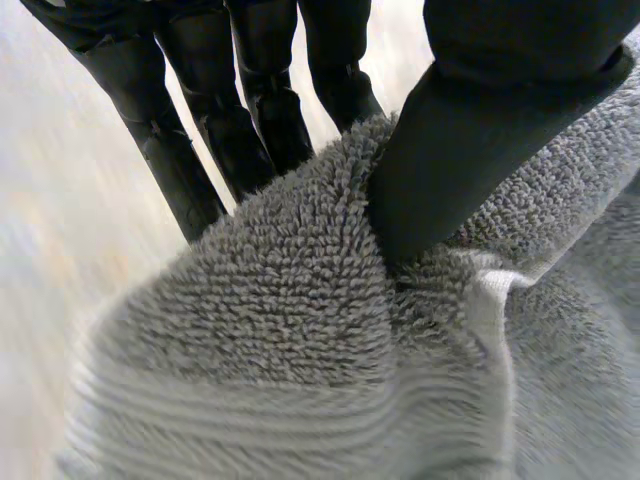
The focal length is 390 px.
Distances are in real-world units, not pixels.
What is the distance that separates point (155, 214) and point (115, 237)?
0.057 m

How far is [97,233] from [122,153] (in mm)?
111

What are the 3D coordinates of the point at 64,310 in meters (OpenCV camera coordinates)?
(-0.308, 0.081, 0.467)

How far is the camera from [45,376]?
451mm

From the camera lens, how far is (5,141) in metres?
0.470

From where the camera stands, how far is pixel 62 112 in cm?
49.6

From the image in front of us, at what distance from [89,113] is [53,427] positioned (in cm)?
38.6

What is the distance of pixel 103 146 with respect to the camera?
0.508 metres

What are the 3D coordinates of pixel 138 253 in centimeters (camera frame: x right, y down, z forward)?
(-23.5, 1.3, 50.5)

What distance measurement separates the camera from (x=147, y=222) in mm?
514

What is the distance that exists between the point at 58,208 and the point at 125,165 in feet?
0.313

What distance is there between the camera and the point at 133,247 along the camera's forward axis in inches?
19.83

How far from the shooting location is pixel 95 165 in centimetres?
50.1

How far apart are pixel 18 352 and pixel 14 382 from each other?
3.3 cm

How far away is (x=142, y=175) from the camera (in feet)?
1.705

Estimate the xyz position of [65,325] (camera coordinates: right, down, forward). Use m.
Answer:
(-0.305, 0.098, 0.465)

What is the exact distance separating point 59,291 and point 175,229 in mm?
153

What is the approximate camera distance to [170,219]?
0.524 metres
